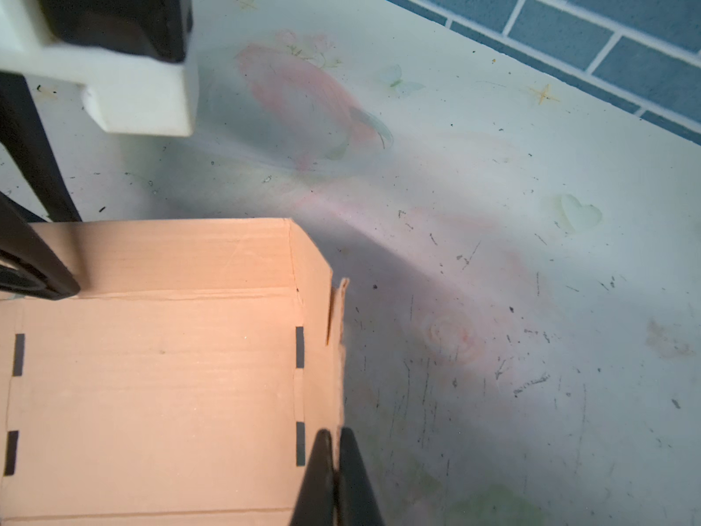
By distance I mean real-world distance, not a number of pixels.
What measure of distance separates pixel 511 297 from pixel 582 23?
0.895ft

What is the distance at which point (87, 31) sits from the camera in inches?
2.70

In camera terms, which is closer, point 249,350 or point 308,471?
point 308,471

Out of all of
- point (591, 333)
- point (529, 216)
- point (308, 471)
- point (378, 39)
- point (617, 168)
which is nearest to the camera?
point (308, 471)

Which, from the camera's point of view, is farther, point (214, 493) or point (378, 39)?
point (378, 39)

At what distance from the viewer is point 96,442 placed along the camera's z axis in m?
0.137

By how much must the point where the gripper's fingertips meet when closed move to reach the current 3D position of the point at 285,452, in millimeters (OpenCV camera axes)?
(-26, 36, 54)

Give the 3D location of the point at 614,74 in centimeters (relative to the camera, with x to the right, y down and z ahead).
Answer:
(25.9, -17.5, 31.9)

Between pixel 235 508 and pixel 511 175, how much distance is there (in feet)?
0.973

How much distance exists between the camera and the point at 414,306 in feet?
0.672

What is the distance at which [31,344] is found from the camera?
0.143m

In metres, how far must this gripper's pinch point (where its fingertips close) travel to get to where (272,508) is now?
0.082

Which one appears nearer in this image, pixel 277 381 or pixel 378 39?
pixel 277 381

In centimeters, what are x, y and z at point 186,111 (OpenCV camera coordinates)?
(-4.9, -4.2, 8.7)

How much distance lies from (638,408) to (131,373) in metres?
0.301

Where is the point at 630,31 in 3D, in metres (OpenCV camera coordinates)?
(0.250, -0.195, 0.293)

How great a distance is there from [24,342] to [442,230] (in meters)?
0.266

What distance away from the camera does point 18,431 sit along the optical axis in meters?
0.134

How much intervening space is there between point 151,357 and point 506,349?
214 millimetres

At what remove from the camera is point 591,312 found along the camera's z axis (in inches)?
8.67

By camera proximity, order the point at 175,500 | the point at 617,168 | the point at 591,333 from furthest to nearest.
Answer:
the point at 617,168, the point at 591,333, the point at 175,500

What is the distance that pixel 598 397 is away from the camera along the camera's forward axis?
194 mm

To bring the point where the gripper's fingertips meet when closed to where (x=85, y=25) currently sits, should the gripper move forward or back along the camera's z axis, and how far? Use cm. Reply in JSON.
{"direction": "back", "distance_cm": 2.4}

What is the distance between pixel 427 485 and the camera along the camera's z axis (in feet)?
0.526

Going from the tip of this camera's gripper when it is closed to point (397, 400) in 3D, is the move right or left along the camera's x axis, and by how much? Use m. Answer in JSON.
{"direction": "right", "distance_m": 0.035}

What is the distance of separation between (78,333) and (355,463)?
0.163 metres

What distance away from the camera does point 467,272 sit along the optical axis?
0.727ft
